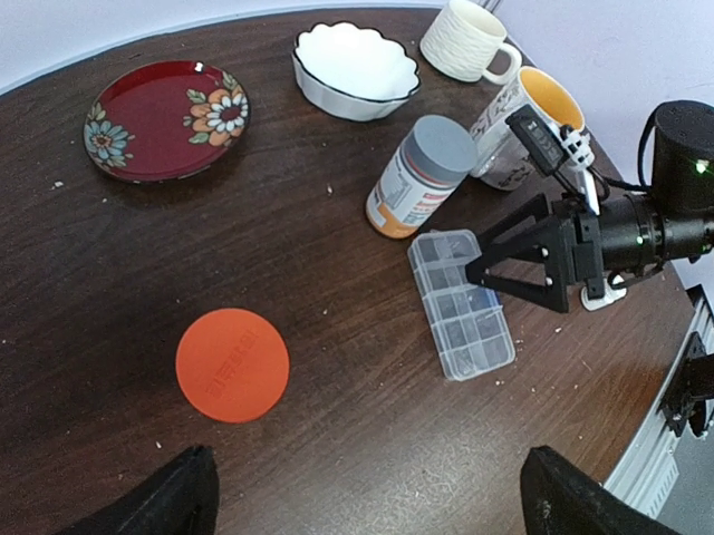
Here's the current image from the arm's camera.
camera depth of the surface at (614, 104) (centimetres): 53.8
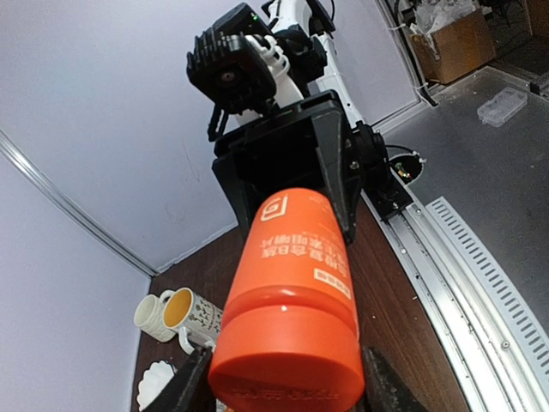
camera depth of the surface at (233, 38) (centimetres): 12.3
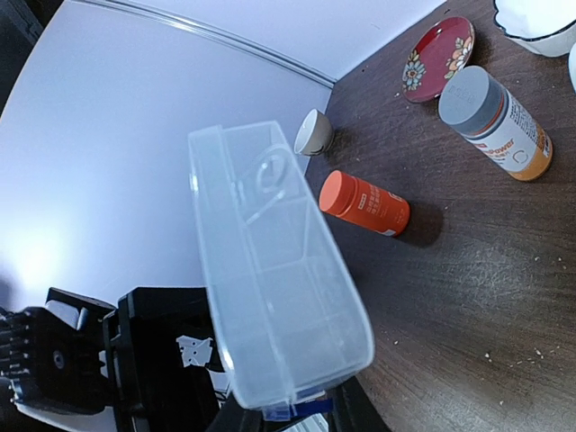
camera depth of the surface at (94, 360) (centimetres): 10.4
